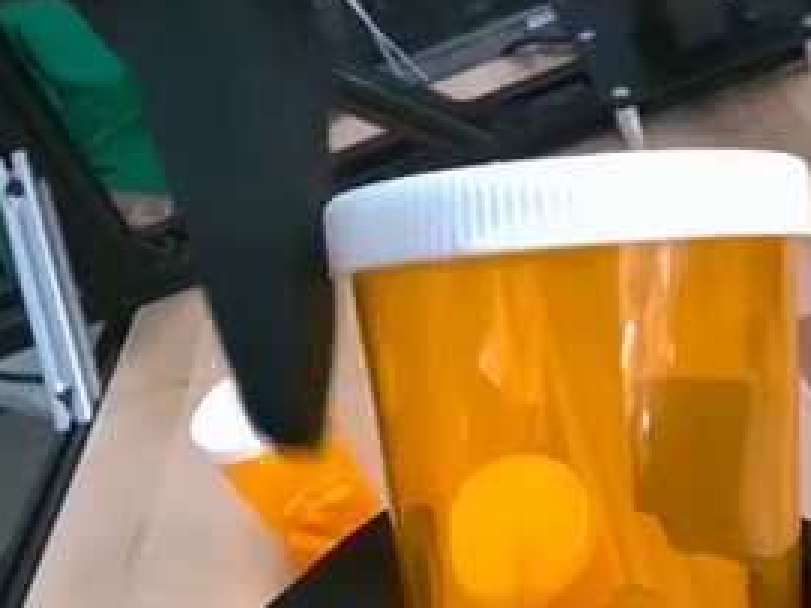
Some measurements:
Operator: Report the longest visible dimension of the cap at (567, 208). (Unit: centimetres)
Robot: That's around 4.2 centimetres.
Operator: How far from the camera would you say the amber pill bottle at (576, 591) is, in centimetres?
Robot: 7.9 centimetres or so.
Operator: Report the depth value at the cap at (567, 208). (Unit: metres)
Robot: Roughly 0.073 metres.
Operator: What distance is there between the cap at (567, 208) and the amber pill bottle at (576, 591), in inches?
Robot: 1.2 inches
